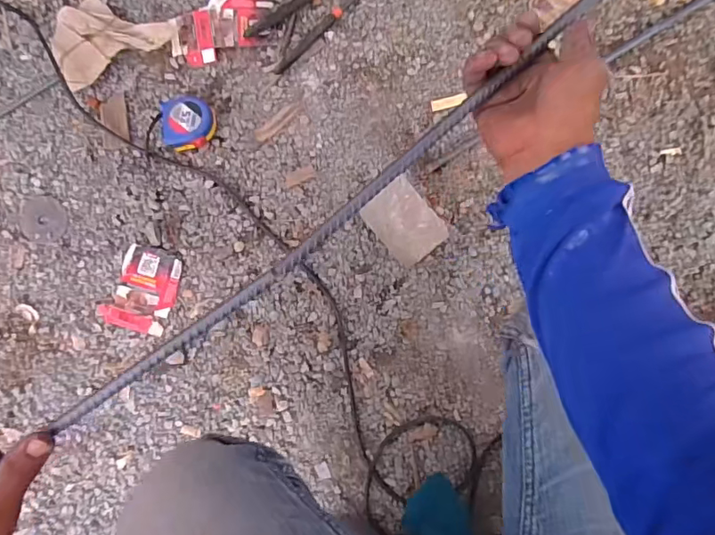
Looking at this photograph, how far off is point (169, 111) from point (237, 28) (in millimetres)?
157

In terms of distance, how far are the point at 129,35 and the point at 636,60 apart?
0.704 metres

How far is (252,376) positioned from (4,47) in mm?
596

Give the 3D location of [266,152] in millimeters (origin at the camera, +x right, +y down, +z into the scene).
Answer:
(-127, -161, 720)

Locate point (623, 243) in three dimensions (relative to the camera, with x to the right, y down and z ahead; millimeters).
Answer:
(163, -15, 322)

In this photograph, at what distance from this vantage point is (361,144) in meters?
0.724

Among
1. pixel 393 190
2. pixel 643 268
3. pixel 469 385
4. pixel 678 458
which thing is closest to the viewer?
pixel 678 458

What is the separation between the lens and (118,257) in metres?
0.711

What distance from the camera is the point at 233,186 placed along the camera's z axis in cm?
71.8

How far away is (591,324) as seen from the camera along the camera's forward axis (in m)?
0.320

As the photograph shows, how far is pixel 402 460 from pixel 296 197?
0.378 metres

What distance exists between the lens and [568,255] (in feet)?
1.083

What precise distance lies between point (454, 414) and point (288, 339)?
9.42 inches

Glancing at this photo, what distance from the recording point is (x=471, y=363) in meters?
0.699

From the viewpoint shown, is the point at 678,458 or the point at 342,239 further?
the point at 342,239

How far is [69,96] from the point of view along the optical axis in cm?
71.5

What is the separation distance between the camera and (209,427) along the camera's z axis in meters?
0.698

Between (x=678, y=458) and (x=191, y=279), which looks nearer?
(x=678, y=458)

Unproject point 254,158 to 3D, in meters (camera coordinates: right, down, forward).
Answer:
(-0.144, -0.153, 0.719)

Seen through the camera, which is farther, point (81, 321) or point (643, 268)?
point (81, 321)

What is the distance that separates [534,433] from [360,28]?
0.578 meters

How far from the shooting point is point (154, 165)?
720 mm

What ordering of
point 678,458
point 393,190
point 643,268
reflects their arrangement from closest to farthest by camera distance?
point 678,458
point 643,268
point 393,190
